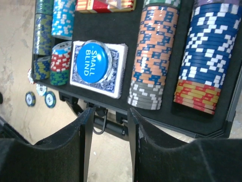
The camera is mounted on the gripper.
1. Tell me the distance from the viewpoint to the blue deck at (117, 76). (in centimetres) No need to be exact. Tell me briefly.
Maybe 21 cm.
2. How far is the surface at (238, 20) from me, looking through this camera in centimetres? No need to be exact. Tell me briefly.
14 cm.
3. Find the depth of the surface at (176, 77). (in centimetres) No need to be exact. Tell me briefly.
It's 18 cm away.
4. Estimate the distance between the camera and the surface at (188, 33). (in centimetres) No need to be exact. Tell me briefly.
It's about 16 cm away.
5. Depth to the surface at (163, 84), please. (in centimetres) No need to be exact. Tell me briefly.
Close to 18 cm.
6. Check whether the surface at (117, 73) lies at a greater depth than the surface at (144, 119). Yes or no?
yes
